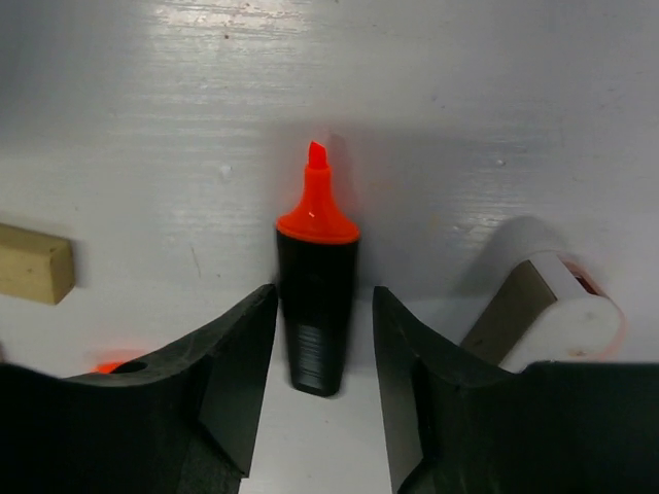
**What's the minimum gripper opening that fits around the black orange-tipped marker in cm?**
2.5 centimeters

